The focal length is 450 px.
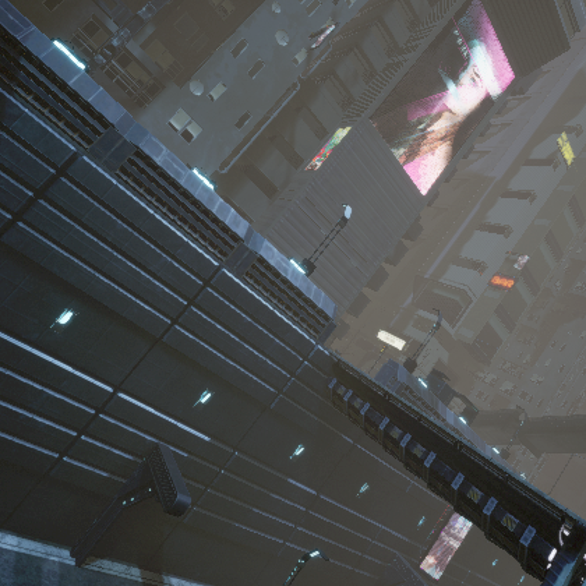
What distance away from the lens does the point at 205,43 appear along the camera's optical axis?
31.9 meters

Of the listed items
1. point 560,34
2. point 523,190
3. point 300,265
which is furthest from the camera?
point 523,190

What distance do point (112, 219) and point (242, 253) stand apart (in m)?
4.93

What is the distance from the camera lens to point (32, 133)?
1457 cm

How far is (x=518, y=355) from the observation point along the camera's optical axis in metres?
66.5

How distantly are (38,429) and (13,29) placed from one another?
12.7 metres

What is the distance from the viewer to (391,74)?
107ft

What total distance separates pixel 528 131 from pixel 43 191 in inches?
2628

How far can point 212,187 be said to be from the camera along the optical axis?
19.3m

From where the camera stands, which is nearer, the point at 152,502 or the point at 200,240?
the point at 200,240

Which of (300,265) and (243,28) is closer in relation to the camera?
(300,265)

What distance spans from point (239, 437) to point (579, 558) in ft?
45.4

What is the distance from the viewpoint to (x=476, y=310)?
5360cm

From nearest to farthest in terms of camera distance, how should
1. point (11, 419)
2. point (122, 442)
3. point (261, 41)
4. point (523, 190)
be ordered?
point (11, 419) < point (122, 442) < point (261, 41) < point (523, 190)

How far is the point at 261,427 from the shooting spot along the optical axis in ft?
69.1

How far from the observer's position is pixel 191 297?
17930 mm

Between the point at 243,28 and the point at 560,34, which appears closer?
the point at 243,28

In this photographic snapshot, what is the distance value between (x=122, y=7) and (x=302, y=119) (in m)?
13.1

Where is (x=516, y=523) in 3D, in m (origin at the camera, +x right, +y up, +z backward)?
(6.57, -6.74, -12.34)

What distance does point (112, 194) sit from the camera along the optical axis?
625 inches

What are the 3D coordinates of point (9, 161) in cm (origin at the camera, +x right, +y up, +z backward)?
(-831, 394, -1450)

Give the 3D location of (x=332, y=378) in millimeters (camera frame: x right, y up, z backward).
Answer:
(2038, -4133, -21508)

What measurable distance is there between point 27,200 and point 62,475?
32.1 ft
